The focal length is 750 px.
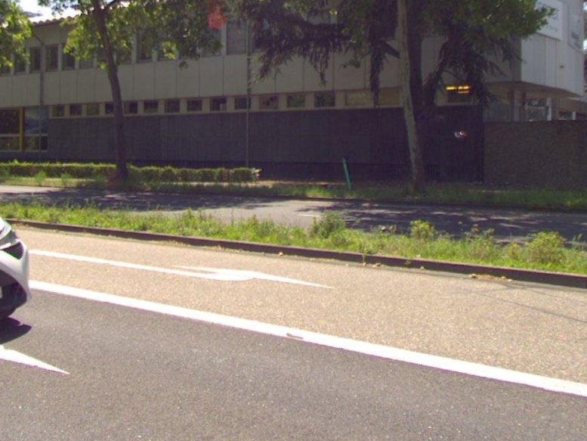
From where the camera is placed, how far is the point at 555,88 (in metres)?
30.3

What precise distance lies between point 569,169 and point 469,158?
3.59m

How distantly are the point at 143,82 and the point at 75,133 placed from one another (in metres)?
6.40

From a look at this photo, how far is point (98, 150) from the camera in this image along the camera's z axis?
40703 mm

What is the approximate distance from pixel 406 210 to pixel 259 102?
708 inches

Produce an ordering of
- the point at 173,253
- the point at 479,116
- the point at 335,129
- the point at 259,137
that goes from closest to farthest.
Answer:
the point at 173,253
the point at 479,116
the point at 335,129
the point at 259,137

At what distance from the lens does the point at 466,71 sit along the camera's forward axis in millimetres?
24481

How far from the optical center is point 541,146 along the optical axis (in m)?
28.1

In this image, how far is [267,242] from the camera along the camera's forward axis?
35.5 ft

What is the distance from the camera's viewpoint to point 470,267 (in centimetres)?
884

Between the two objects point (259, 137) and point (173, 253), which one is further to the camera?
point (259, 137)

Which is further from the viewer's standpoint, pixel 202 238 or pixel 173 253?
pixel 202 238

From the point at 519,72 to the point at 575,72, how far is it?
22.9 ft

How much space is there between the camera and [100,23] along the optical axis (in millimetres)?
24832

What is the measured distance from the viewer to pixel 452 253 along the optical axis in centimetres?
957

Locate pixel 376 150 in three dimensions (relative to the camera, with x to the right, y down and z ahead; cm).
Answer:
(339, -282, 3157)

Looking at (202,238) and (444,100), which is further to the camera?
(444,100)

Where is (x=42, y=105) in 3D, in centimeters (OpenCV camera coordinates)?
(-1464, -645, 4241)

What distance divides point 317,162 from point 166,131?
9107 mm

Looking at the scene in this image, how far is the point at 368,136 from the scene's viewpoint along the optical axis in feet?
104

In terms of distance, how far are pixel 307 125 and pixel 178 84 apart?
7545 millimetres

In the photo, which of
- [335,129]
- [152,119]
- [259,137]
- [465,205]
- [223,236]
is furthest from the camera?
[152,119]

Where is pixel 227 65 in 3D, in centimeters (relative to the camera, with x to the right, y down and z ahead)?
(-311, -707, 3488)
